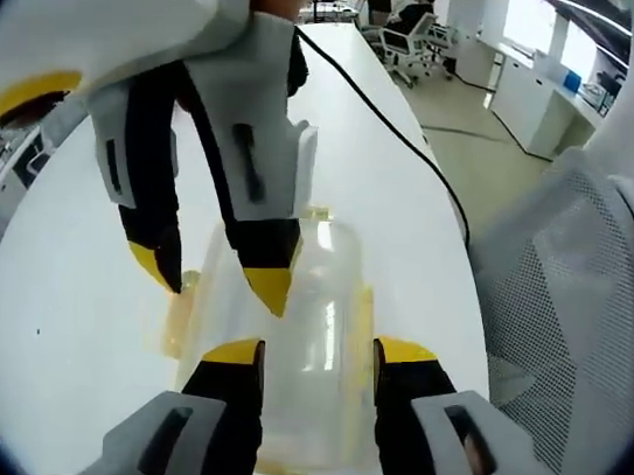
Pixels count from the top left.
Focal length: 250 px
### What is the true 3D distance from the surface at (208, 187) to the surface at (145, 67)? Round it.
About 28 cm, straight-line.

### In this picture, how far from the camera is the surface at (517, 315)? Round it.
Approximately 19 cm.

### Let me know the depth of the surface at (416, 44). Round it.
222 cm.

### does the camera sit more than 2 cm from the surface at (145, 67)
Yes.

